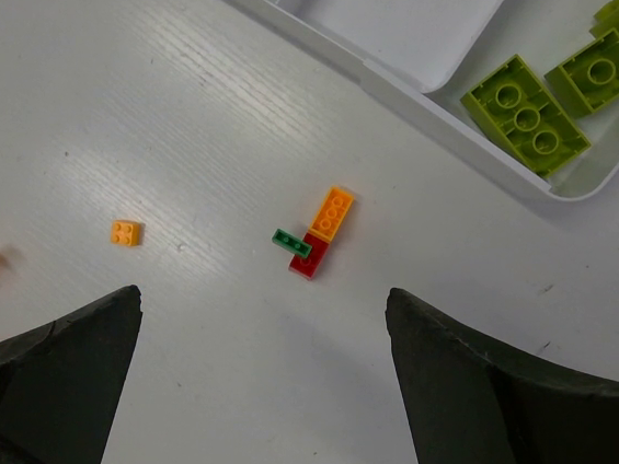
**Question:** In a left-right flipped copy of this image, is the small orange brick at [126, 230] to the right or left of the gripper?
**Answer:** right

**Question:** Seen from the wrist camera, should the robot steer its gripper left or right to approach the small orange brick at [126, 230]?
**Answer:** left

